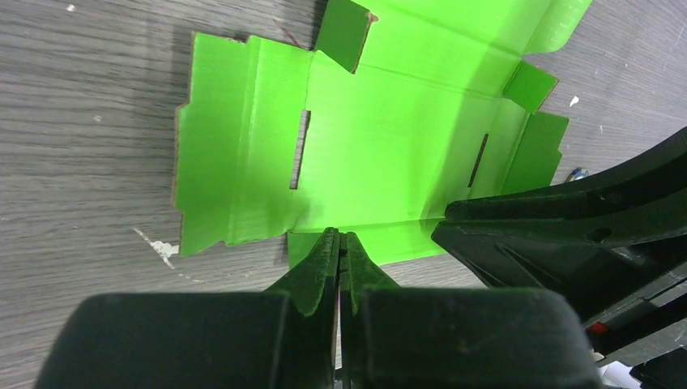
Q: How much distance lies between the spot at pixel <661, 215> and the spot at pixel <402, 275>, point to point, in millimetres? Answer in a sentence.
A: The straight-line distance between the spot at pixel <661, 215> and the spot at pixel <402, 275> is 131 mm.
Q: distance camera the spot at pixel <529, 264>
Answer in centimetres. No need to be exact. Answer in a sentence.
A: The z-distance from the camera to the spot at pixel <529, 264> is 17 cm.
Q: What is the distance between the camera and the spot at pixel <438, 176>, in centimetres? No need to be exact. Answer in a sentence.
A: Relative to the camera, the spot at pixel <438, 176> sits at a depth of 20 cm.
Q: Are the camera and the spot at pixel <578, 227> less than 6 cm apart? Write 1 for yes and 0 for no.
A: 0
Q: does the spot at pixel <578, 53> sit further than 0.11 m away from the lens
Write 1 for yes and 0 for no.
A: 1
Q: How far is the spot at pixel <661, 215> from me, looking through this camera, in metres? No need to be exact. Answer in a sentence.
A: In camera coordinates, the spot at pixel <661, 215> has a depth of 0.13 m.
